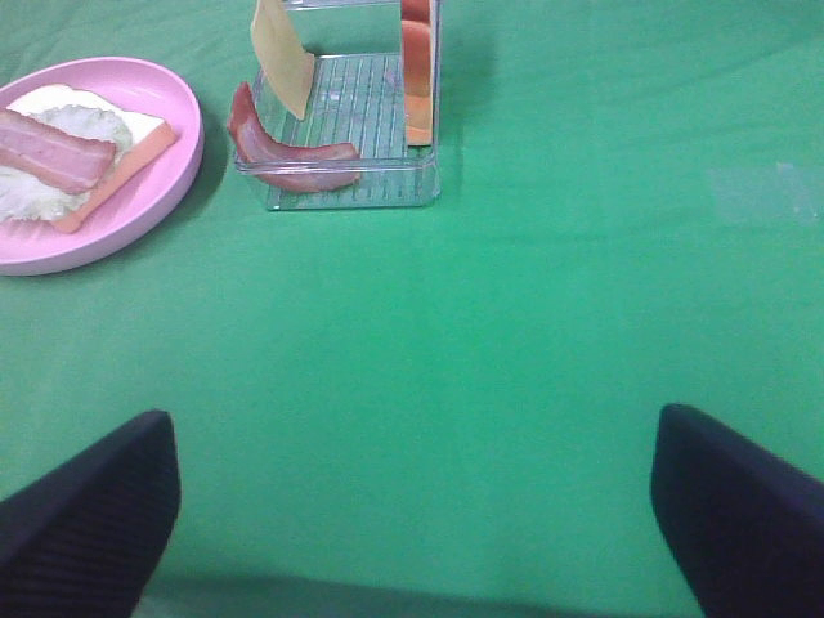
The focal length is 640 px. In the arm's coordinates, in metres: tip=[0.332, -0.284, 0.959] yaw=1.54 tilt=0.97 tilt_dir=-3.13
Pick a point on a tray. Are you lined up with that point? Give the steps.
Tray: pixel (346, 187)
Going straight down, the gripper lands: below the picture
Offset right in the picture ~ -0.048 m
Offset up in the picture ~ 0.261 m
Picture right, in the arm's axes = (cos(yaw), sin(yaw)) = (cos(1.54), sin(1.54)) = (0.031, 1.000)
Picture up, in the arm's axes = (-sin(yaw), cos(yaw)) = (-1.000, 0.031)
Move = offset right * picture right + offset up * picture up = -0.048 * (0.031, 1.000) + 0.261 * (-1.000, 0.031) = (-0.262, -0.040) m
Goal = tip + move = (0.332, -0.284) + (-0.262, -0.040) = (0.070, -0.324) m
Distance to move = sqrt((-0.262)**2 + (-0.040)**2) = 0.265 m
Lined up (within 0.02 m)? 0.265 >= 0.02, so no
